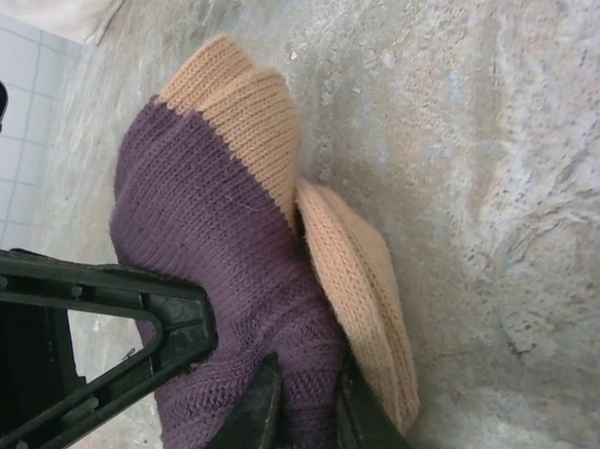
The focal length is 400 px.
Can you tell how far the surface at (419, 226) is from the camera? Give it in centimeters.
9.6 cm
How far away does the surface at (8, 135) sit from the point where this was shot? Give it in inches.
24.9 in
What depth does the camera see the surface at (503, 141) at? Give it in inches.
3.3 in
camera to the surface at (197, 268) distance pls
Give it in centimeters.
9.4 cm
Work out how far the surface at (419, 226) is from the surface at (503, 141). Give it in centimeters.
2.6 cm
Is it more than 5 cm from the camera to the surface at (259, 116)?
yes
